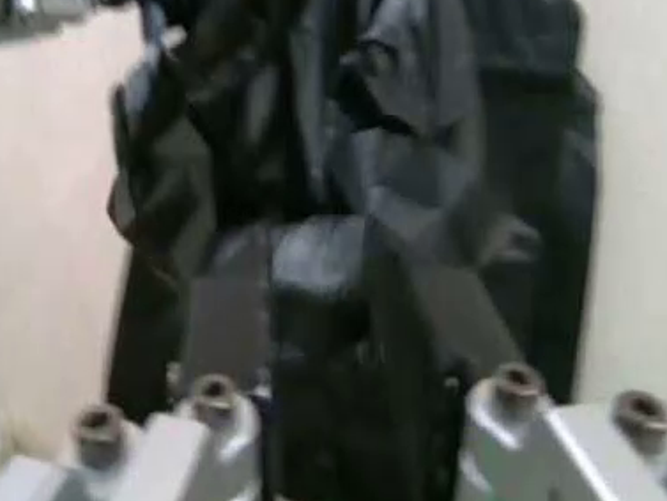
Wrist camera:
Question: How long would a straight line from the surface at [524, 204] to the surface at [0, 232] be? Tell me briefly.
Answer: ~560 mm

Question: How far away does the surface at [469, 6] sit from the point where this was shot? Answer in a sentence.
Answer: I'd say 398 mm.

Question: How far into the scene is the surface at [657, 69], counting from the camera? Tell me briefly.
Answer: Roughly 413 mm from the viewpoint.

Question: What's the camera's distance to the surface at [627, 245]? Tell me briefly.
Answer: Maybe 443 mm.

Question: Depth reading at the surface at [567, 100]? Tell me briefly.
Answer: Maybe 410 mm.

